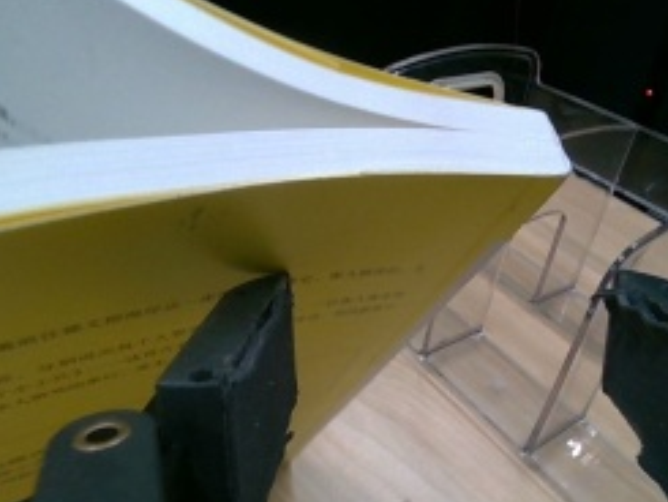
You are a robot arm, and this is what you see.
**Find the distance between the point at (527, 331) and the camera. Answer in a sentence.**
The camera sees the point at (527, 331) at a depth of 36.1 cm.

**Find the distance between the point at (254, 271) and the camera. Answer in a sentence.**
The camera sees the point at (254, 271) at a depth of 10.3 cm.

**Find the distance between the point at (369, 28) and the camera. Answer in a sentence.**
The camera sees the point at (369, 28) at a depth of 152.1 cm.

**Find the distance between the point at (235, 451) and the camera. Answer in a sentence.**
The camera sees the point at (235, 451) at a depth of 6.8 cm.

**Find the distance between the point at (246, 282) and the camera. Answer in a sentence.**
The camera sees the point at (246, 282) at a depth of 9.6 cm.

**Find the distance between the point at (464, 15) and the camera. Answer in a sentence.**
The camera sees the point at (464, 15) at a depth of 152.3 cm.

